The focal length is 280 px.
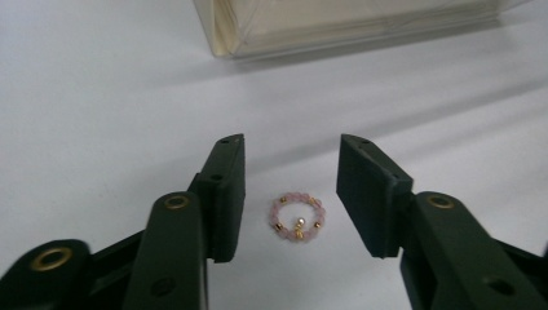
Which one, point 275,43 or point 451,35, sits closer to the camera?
point 275,43

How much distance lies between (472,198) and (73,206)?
0.725ft

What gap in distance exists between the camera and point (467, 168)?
0.596 feet

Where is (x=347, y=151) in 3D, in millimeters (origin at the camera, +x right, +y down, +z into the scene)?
(26, -1, 101)

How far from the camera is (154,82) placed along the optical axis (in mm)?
164

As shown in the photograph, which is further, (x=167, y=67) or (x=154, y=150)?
(x=167, y=67)

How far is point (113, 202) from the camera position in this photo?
133 mm

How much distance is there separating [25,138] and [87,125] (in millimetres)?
27

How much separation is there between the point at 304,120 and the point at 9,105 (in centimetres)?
15.7

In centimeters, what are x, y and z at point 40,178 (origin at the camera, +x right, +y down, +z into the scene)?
(-11.0, 1.1, 13.1)

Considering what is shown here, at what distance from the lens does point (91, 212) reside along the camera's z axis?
129 millimetres

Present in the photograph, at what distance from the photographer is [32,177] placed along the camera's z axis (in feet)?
0.43

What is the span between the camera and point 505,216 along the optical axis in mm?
172

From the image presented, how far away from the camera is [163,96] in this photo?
0.531ft

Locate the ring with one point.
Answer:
[297,217]

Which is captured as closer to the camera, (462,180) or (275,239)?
(275,239)

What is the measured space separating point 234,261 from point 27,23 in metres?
0.18

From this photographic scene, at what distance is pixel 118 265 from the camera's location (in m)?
0.06
